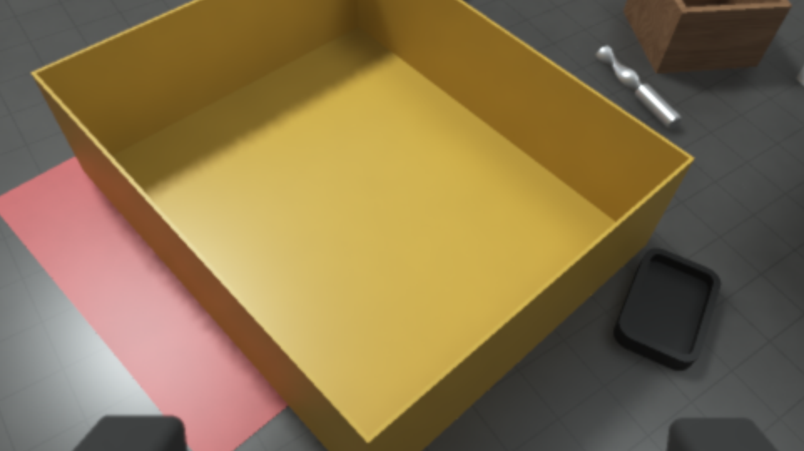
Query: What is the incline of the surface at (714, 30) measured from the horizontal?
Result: 90 deg
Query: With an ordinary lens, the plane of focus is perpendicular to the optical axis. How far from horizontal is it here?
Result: 37 deg
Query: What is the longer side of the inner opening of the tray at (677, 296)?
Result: 60 millimetres
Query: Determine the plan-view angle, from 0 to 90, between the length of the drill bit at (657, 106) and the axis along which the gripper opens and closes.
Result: 61 deg
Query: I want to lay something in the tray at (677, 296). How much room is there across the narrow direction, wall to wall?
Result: 38 millimetres
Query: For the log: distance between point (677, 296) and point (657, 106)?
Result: 157 millimetres
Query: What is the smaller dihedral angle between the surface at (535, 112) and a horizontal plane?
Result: 90 deg
